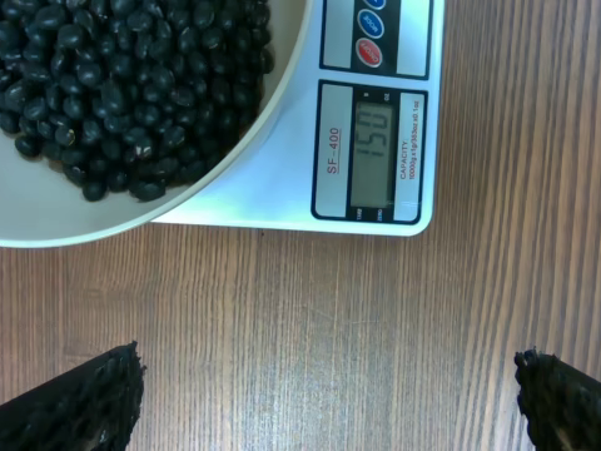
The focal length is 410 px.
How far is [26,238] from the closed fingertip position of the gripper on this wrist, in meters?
0.097

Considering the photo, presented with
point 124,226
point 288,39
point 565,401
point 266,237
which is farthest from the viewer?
point 266,237

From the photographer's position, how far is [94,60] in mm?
167

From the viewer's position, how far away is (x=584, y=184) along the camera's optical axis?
0.209 m

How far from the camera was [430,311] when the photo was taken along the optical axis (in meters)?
0.217

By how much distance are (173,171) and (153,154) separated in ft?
0.033

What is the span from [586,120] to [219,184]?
0.654 feet

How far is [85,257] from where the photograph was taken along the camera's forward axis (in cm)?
22.8

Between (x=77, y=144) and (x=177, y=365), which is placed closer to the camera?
(x=77, y=144)

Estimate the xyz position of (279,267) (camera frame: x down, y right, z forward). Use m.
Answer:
(0.023, -0.011, 0.221)

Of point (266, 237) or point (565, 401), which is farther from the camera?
point (266, 237)

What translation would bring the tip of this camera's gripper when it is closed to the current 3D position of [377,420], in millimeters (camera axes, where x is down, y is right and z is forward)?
(74, 34, 126)

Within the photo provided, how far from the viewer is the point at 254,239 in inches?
8.71

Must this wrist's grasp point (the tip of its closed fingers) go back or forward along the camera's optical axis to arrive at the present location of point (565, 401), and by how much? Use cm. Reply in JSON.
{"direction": "back", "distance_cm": 1.8}

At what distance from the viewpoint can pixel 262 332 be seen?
0.731 ft

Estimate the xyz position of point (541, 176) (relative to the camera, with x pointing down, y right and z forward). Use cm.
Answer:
(-2.7, 13.2, 21.1)

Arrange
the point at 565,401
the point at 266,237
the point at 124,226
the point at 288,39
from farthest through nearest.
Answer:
1. the point at 266,237
2. the point at 288,39
3. the point at 124,226
4. the point at 565,401

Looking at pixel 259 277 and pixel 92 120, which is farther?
pixel 259 277

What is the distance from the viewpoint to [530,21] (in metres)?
0.209

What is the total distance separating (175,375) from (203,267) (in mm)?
61

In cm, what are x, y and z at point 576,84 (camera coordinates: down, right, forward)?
(-7.7, 15.1, 20.8)

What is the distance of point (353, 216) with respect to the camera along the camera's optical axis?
0.654 ft

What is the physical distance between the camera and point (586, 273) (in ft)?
0.691

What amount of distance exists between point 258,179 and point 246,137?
80 millimetres

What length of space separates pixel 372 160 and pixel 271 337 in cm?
10.8

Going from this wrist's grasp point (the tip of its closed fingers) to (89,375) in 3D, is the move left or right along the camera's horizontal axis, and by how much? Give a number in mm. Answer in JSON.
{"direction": "left", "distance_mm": 48}

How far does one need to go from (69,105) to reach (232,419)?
0.564 ft
